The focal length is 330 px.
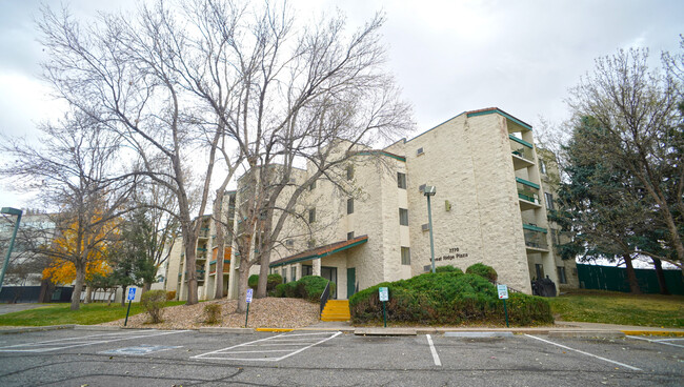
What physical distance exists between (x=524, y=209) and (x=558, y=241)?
16.3ft

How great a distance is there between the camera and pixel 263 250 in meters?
17.3

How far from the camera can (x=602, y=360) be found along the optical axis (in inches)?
247

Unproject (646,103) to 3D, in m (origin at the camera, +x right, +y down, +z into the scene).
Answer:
(12.16, -3.59, 13.33)

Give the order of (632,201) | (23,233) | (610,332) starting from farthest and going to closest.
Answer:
(23,233) > (632,201) > (610,332)

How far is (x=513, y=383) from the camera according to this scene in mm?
4707

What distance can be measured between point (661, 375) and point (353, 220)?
20798 millimetres

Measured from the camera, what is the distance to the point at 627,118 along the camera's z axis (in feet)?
44.4

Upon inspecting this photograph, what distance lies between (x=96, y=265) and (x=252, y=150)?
20.7 m

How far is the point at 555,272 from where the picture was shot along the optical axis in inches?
802

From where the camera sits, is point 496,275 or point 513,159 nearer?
point 496,275

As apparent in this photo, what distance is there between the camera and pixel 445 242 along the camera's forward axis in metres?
21.6

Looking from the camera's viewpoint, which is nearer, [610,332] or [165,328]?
[610,332]

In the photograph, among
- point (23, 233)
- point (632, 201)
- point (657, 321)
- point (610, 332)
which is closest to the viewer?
point (610, 332)

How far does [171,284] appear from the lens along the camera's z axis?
4834 centimetres

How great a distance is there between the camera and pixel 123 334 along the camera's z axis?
1157 cm

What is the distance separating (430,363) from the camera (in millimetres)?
6031

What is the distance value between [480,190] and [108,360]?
19.4 m

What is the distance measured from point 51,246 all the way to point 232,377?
2767 centimetres

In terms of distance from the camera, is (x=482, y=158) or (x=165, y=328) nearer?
(x=165, y=328)

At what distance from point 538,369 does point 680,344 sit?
6.21 m

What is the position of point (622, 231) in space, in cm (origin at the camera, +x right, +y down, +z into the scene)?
(1520, 208, 1809)

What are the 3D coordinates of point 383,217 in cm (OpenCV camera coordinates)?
(279, 159, 2244)
